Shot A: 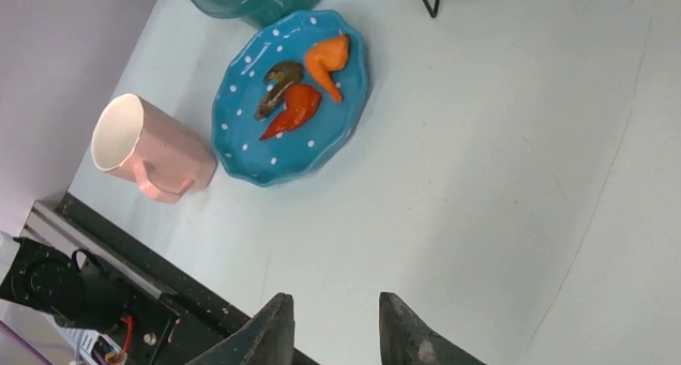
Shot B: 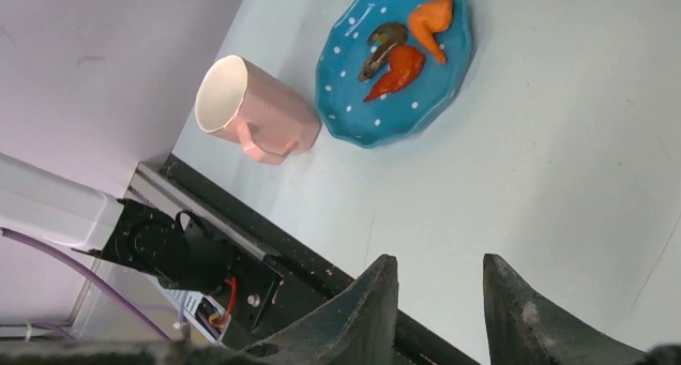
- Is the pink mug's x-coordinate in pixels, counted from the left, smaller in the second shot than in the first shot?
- no
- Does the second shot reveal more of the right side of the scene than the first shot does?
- no
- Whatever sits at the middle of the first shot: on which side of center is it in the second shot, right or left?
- right
